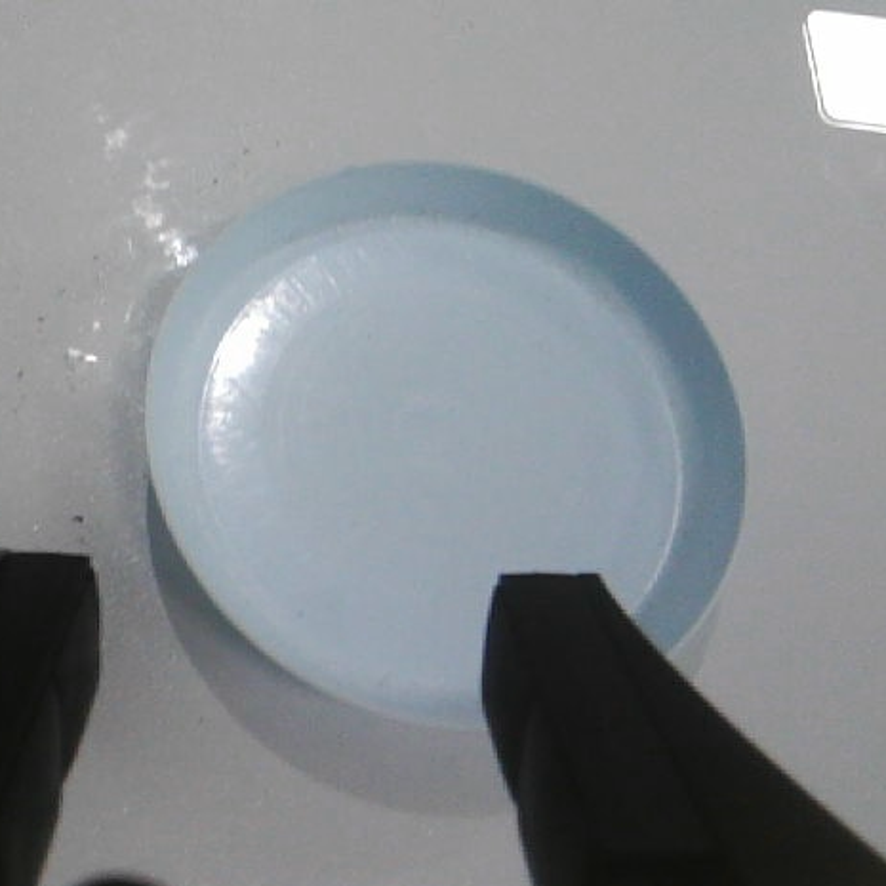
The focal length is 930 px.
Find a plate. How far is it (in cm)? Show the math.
Location: (427, 385)
Endpoints: (177, 542), (706, 329)
Size in pixels = sqrt((706 - 177)**2 + (542 - 329)**2) = 570 px
Real size ~ 18.3 cm
Distance from the camera = focal length * real size / size in pixels = 930 * 18.3 / 570 = 29.9 cm
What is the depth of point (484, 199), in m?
0.334
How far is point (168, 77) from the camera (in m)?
0.360
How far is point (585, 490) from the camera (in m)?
0.299
